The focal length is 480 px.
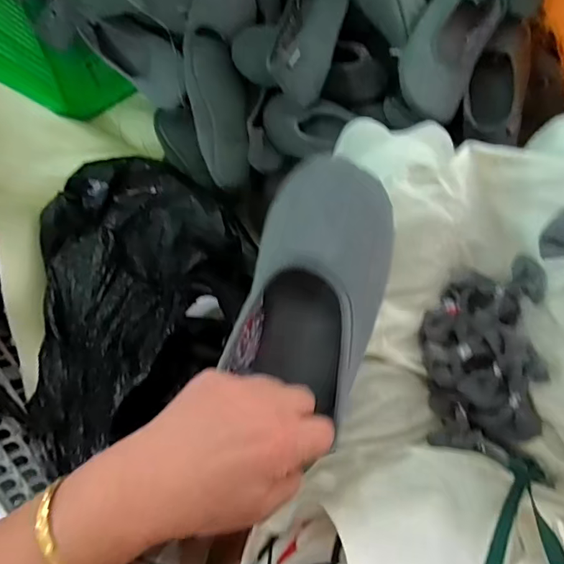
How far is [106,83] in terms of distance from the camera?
92.7 cm

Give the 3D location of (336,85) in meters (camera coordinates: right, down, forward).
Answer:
(0.082, -0.288, 0.708)

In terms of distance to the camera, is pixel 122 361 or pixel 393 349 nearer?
pixel 393 349

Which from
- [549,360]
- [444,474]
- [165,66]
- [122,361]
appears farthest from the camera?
[165,66]

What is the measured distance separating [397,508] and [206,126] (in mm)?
623

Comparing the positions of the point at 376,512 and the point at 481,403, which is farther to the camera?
the point at 481,403

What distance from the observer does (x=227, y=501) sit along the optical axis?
0.267 metres

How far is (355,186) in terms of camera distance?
0.312 metres

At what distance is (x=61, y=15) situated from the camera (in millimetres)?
894

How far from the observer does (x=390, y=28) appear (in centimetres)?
66.7

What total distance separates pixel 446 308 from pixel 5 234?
665 mm

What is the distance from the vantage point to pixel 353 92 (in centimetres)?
70.8

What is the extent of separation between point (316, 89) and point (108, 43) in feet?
1.367

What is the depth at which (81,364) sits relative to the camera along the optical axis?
0.672m

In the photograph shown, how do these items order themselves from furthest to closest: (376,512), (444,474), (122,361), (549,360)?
(122,361), (549,360), (444,474), (376,512)

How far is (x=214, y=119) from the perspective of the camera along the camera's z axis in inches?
29.92

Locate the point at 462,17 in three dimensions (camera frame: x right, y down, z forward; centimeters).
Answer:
(25.7, -37.3, 66.6)

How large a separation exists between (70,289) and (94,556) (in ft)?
1.603

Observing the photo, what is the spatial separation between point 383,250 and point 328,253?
4.3cm

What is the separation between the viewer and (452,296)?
42.5 centimetres

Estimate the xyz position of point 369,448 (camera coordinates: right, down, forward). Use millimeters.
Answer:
(76, 142, 407)

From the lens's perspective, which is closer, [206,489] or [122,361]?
[206,489]

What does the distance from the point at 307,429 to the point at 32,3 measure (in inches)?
39.80
